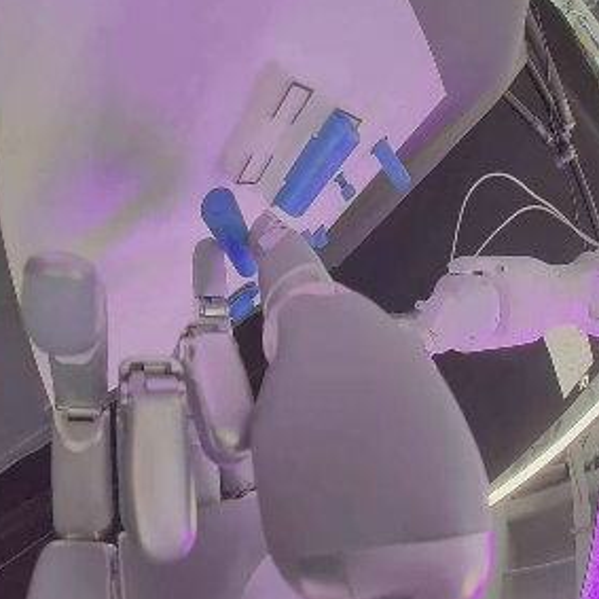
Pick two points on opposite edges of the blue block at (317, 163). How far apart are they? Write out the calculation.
Real size ≈ 5.9 cm
Opposite edges: (282, 209), (351, 120)
Apparent size = √((351 − 282)² + (209 − 120)²) = 113 px
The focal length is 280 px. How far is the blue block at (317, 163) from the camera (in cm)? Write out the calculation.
Distance = focal length × real size / apparent size = 280 × 5.9 / 113 = 14.6 cm
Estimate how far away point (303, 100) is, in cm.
11.7
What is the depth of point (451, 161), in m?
0.561
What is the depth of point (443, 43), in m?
0.155
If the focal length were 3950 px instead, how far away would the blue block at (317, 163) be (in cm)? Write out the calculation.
Distance = focal length × real size / apparent size = 3950 × 5.9 / 113 = 206.2 cm
